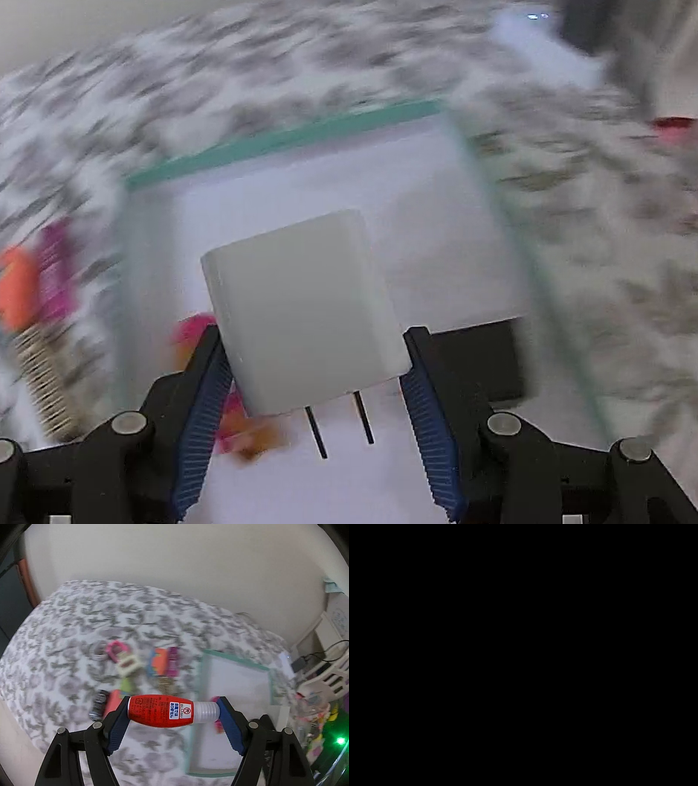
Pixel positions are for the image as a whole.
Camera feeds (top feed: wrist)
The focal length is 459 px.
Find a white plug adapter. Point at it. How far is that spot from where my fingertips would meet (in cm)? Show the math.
Where the fingertips would meet: pixel (314, 342), depth ≈ 12.9 cm
White plug adapter: pixel (303, 292), depth ≈ 10.2 cm
Ahead = object depth - fingertip depth = 10.2 - 12.9 = -2.7 cm
Right of the fingertips ≈ -0.3 cm
Down from the fingertips ≈ -1.9 cm
Straight-line distance = √(ahead² + right² + down²) = √((-2.7)² + (-0.3)² + (-1.9)²) = 3.3 cm
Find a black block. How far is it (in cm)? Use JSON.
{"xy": [482, 351], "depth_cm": 20.2}
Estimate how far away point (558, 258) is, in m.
0.257
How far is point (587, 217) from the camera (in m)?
0.271
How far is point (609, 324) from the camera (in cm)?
22.7
